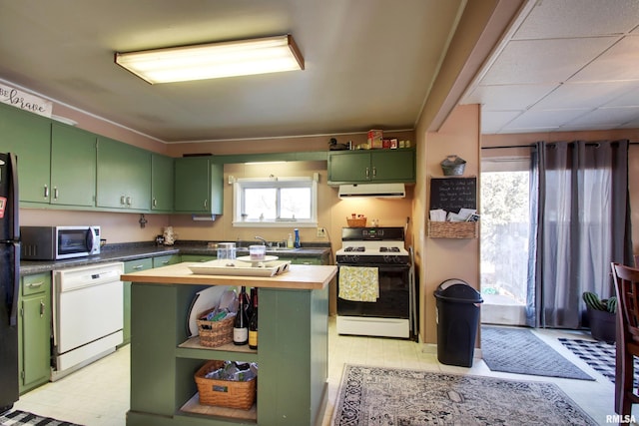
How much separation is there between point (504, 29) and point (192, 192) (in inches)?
152

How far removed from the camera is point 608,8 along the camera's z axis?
153 cm

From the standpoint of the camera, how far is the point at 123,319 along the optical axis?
2912 millimetres

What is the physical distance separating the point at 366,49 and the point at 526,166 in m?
2.75

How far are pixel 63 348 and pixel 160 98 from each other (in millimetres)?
2291

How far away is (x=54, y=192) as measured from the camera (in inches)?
105

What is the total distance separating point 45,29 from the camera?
1858mm

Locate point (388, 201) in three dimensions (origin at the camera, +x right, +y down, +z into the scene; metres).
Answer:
(0.91, -0.16, 3.94)

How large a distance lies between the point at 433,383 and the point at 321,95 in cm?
263

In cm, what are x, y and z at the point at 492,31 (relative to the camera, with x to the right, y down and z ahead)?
(78, -82, 136)

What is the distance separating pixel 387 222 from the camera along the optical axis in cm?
392

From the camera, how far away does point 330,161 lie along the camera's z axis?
3779 millimetres

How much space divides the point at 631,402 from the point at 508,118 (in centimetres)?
252

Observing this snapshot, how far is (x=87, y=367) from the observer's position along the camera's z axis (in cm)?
256

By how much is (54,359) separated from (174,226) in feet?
7.76

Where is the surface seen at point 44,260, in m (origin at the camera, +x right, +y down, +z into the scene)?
(-2.28, 0.40, 2.48)

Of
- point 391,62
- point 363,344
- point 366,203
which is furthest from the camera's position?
point 366,203

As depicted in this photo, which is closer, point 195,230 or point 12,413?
point 12,413

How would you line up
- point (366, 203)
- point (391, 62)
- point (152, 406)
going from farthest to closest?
point (366, 203) → point (391, 62) → point (152, 406)

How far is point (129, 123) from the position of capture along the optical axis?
12.0 feet

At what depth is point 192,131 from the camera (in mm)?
3990

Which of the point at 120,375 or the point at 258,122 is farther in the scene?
the point at 258,122

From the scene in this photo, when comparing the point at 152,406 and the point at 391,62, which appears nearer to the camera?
the point at 152,406
